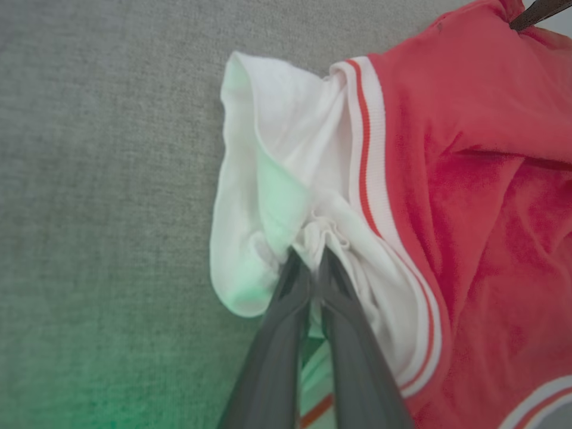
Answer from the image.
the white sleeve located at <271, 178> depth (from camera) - 0.089 m
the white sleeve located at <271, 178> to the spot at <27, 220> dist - 0.063 m
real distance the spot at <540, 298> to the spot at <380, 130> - 0.105 m
